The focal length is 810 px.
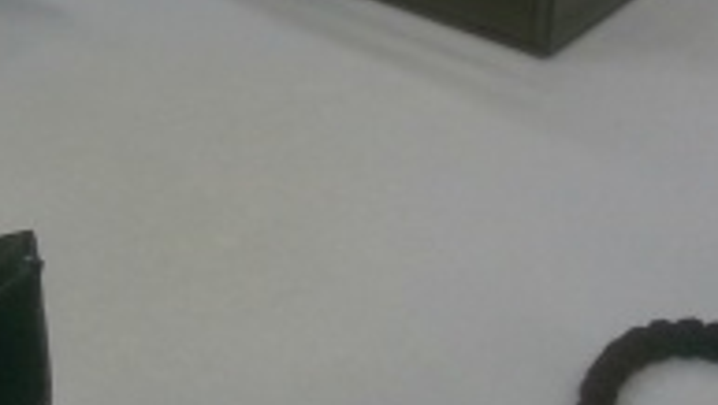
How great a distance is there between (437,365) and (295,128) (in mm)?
112

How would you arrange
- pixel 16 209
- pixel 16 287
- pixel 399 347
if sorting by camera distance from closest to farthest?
pixel 16 287 → pixel 399 347 → pixel 16 209

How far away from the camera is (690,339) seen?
189mm

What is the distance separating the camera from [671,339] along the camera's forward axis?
0.19m

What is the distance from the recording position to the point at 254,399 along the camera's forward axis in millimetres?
187

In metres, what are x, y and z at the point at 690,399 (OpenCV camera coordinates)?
(0.075, 0.045, 0.182)

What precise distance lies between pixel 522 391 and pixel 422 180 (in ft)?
0.27

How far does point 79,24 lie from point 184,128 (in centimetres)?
10.2

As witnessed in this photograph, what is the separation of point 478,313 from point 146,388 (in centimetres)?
8.3

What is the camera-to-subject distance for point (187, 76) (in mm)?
306

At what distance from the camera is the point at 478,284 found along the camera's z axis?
213mm

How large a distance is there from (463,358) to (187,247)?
0.09 metres

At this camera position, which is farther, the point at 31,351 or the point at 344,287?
the point at 344,287

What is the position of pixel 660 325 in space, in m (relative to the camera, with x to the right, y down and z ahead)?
(0.072, 0.029, 0.192)

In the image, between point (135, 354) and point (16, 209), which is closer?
point (135, 354)

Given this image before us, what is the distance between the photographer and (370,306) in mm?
209

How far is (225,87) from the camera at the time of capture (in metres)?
0.30

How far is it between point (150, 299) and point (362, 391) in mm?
65

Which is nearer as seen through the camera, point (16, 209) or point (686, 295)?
point (686, 295)

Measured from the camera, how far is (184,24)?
1.114 feet

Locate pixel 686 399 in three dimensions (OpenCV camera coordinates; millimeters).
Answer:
(74, 45, 182)

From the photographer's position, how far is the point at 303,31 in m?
0.33

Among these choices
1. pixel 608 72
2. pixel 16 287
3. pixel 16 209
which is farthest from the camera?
pixel 608 72
